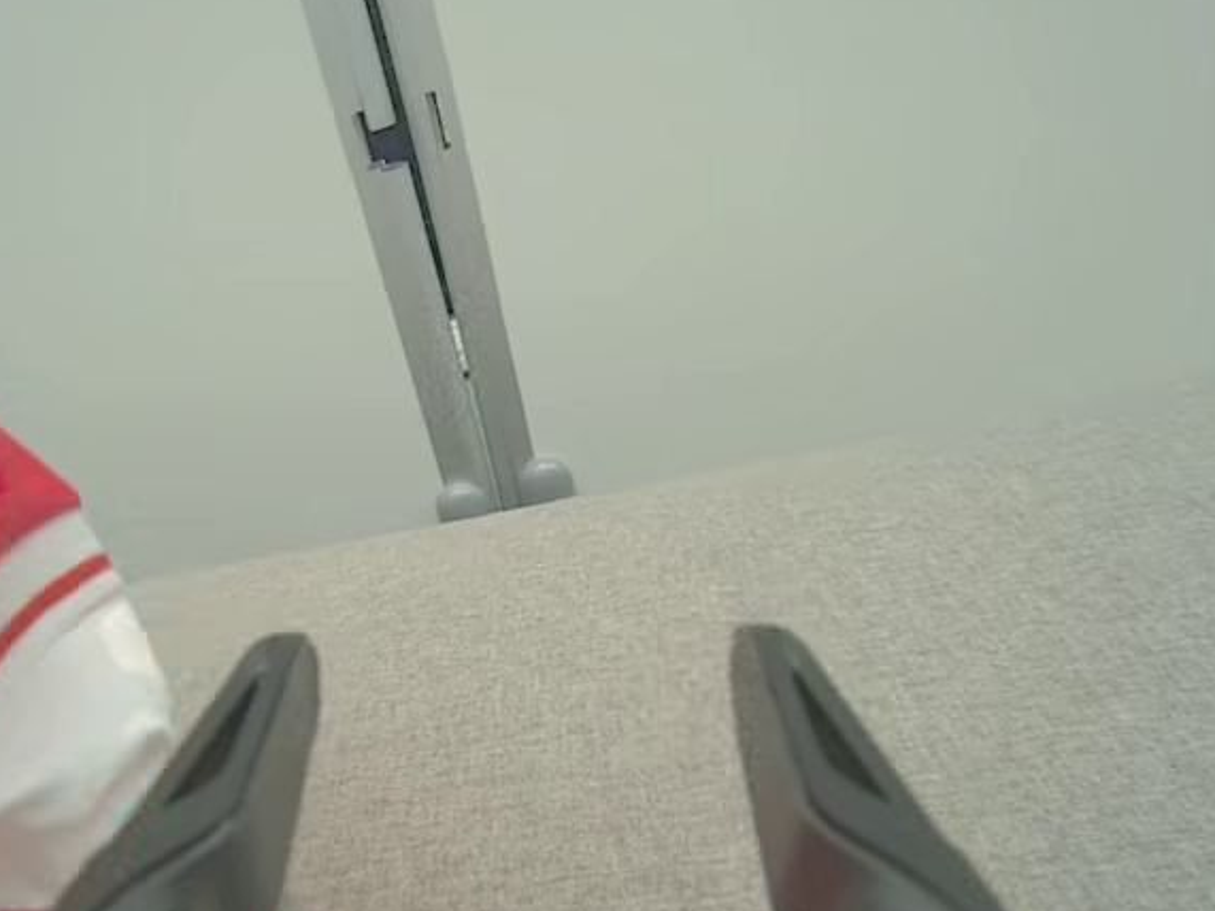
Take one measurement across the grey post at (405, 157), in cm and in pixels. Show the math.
Actual size ≈ 7.6 cm
Edges: (353, 172), (465, 141)
Size in pixels = √((465 - 353)² + (172 - 141)²) = 116 px
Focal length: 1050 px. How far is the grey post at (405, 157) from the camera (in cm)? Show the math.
Distance = focal length × actual size / size in pixels = 1050 × 7.6 / 116 = 68.8 cm
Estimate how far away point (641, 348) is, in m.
0.743
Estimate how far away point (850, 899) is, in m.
0.078
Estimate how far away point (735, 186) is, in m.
0.686
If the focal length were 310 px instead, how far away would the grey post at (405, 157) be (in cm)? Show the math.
Distance = focal length × actual size / size in pixels = 310 × 7.6 / 116 = 20.3 cm
